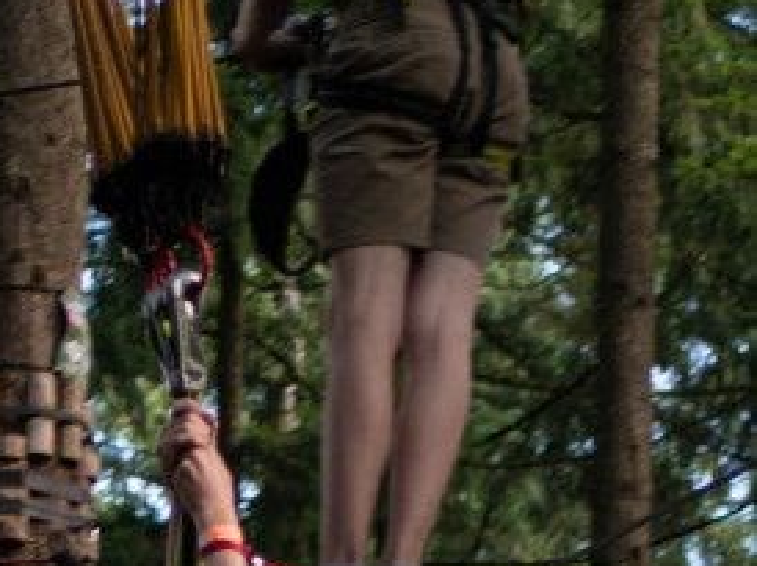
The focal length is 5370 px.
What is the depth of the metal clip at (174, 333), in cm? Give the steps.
Edges: (174, 267), (179, 400)
Physical size: about 23.6 cm
Apparent size = sqrt((179 - 174)^2 + (400 - 267)^2) = 133 px
Distance from the camera = focal length * physical size / apparent size = 5370 * 23.6 / 133 = 952.9 cm
